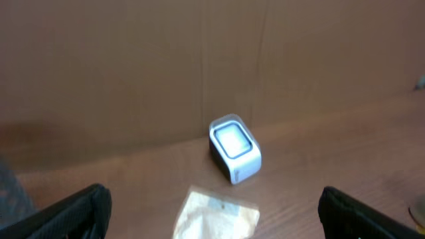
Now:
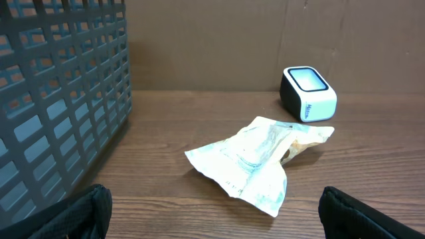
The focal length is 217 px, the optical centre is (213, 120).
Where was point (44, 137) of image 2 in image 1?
out of view
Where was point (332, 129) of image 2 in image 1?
[257, 212]
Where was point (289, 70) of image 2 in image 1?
[215, 132]
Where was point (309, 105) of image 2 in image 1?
[237, 171]
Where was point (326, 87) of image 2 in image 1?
[251, 147]
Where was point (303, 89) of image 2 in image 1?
[229, 156]
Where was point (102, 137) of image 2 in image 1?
out of view
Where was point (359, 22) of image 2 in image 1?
[273, 66]
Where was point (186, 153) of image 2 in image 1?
out of view
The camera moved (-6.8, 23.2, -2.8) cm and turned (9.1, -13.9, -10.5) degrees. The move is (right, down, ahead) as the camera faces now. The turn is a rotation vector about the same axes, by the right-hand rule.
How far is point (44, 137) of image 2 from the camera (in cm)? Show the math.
Match in image 1: out of view, so can't triangulate
Depth ≈ 21.0 cm
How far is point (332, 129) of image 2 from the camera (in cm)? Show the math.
Match in image 1: (257, 212)
Lens distortion: small
Without the rotation = (257, 212) rotated by (-9.1, 13.9, 10.5) degrees = (298, 279)
Shift in y = 279 - 129 = 150 px
Pixels from centre = 279 - 120 = 159 px
Depth = (focal length * move down - pixels from centre * move ahead) / shift = (217 * 23.2 - 159 * (-2.8)) / 150 = (5034.4 - (-445.2)) / 150 = 5479.6 / 150 = 36.5 cm
